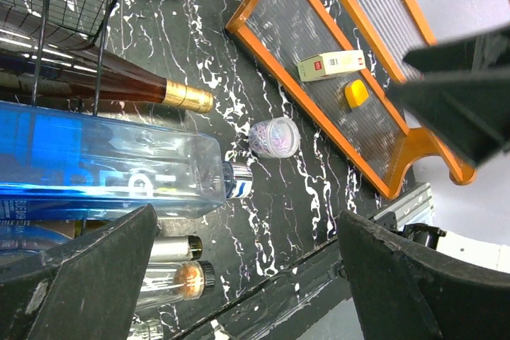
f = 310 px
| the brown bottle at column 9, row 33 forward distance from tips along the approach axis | 0.159 m |
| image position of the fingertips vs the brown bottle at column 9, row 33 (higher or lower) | Lower |
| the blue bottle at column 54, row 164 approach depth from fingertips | 0.037 m |
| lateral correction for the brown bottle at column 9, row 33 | Left |
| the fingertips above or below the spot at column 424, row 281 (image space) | Above |
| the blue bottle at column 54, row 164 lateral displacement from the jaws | Left 0.113 m |
